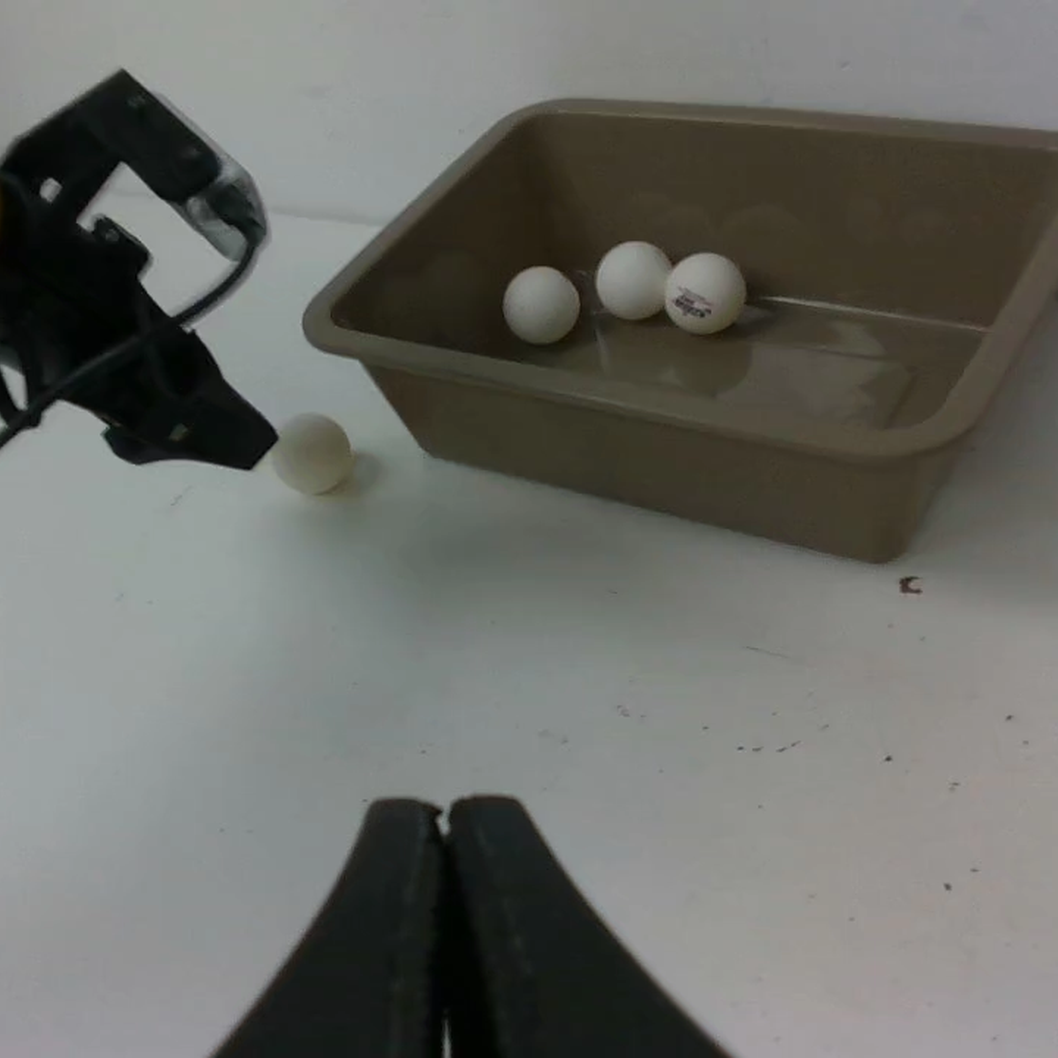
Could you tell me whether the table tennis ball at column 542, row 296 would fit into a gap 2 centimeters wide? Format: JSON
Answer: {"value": false}
